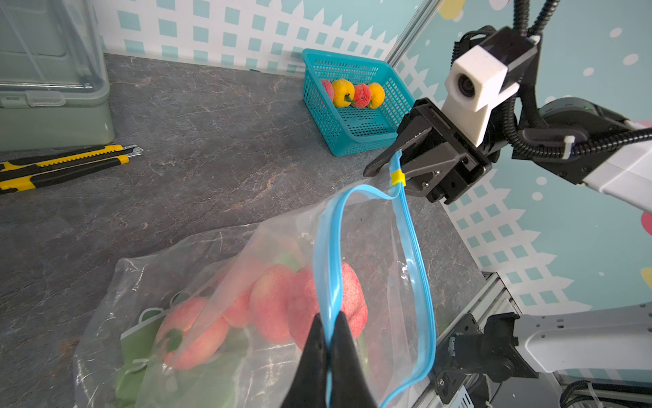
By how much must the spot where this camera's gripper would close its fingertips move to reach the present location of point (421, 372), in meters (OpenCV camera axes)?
(0.061, 0.057, 0.054)

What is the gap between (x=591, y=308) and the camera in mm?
537

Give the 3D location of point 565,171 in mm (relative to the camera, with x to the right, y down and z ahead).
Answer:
(246, -25, 236)

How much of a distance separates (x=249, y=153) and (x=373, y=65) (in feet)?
1.578

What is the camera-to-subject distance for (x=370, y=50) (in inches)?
29.95

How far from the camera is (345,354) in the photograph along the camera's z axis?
0.233ft

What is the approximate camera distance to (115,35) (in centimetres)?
43.4

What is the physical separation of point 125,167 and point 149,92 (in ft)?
0.514

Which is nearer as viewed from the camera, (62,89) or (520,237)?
(62,89)

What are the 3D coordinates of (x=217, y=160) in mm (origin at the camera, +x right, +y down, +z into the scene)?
(-208, -64, 426)

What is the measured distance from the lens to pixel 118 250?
30.4 centimetres

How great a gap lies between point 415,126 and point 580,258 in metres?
0.626

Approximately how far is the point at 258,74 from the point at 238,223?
0.385 meters

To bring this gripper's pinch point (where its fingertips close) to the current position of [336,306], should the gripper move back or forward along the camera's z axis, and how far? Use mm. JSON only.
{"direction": "back", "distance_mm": 28}

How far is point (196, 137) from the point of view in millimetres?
426

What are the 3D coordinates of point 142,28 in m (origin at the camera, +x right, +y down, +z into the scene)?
(-0.363, -0.308, 0.444)

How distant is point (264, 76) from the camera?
590mm

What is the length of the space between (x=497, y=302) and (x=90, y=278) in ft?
2.793

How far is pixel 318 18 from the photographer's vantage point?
59.1cm

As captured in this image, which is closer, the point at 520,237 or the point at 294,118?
the point at 294,118

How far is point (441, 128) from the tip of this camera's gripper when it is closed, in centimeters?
20.6

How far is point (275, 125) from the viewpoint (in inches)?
21.01

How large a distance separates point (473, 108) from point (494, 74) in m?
0.024

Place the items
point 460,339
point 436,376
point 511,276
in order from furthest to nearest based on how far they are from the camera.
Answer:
point 511,276 → point 460,339 → point 436,376

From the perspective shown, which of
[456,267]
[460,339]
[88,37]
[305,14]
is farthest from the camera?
[456,267]

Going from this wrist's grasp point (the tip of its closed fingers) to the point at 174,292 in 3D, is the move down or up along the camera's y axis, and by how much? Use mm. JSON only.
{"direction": "down", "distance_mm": 71}

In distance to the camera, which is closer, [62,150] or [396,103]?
[62,150]
